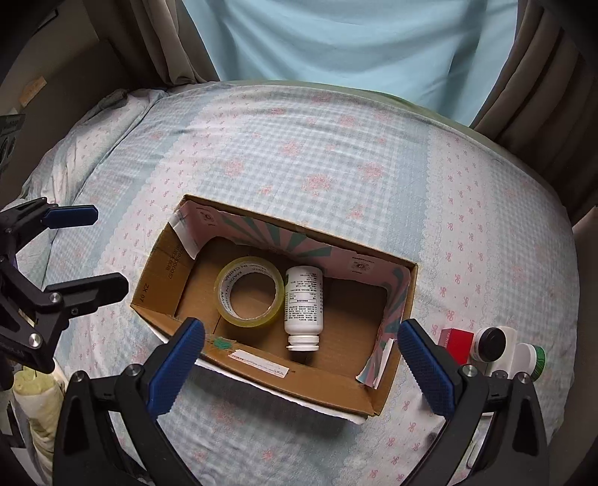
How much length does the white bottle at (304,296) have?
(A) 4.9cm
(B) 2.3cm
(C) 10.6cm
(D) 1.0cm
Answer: C
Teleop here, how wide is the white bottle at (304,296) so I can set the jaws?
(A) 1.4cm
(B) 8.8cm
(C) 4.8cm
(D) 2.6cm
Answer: C
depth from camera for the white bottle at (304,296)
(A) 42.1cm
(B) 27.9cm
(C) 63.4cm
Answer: B
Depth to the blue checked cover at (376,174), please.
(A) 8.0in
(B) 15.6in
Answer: B
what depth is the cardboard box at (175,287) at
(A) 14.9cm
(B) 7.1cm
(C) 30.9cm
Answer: C
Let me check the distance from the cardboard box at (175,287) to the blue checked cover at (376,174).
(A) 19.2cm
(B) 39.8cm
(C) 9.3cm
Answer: B
